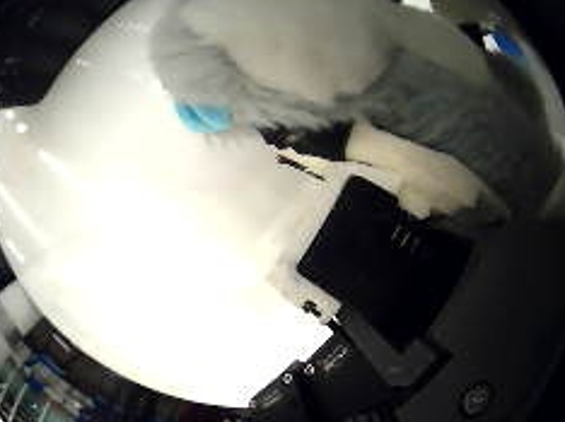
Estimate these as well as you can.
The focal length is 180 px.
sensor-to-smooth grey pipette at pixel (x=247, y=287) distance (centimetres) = smooth grey pipette not found
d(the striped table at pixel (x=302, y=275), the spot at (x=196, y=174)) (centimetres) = not visible
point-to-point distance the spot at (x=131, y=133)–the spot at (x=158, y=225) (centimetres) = 7
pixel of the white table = (x=134, y=242)
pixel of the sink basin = no sink basin in view
